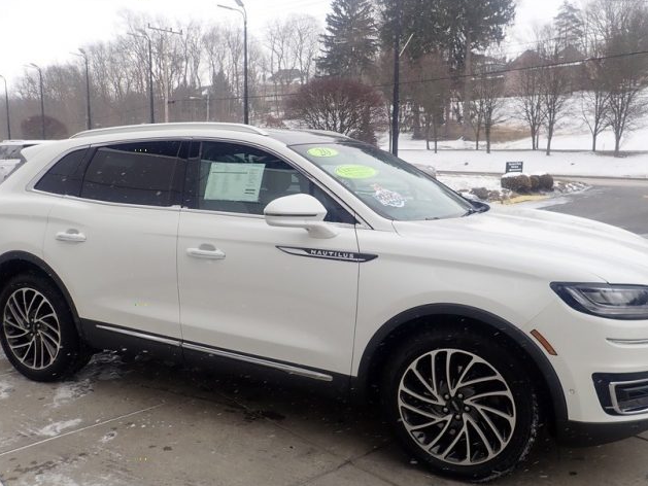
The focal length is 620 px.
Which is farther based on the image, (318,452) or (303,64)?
(303,64)

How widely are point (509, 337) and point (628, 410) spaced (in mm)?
589

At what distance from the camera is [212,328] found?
355cm

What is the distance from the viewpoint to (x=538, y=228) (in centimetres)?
333

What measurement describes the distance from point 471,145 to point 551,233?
178ft

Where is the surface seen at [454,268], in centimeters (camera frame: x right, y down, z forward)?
(61, 12, 287)

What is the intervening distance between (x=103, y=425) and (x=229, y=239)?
1.34 metres

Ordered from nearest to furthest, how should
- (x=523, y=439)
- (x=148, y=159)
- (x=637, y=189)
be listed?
(x=523, y=439), (x=148, y=159), (x=637, y=189)

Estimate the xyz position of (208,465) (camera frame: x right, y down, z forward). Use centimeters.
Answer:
(-58, 113, 316)

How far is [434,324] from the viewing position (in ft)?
9.68

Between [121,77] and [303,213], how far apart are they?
201 ft

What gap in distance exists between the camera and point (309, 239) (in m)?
3.19

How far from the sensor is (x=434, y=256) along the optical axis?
2.92 metres

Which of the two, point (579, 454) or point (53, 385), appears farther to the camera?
point (53, 385)

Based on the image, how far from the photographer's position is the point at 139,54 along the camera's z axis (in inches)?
2067

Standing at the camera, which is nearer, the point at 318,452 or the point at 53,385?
the point at 318,452

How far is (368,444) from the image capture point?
11.2 ft

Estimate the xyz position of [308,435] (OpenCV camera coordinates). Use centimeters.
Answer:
(-9, 109, 351)

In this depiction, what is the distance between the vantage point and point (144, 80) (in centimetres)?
5634

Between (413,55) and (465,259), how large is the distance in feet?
192

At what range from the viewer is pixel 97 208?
13.3 ft

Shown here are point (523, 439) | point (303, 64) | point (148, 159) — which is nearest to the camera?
point (523, 439)

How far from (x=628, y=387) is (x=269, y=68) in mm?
57447
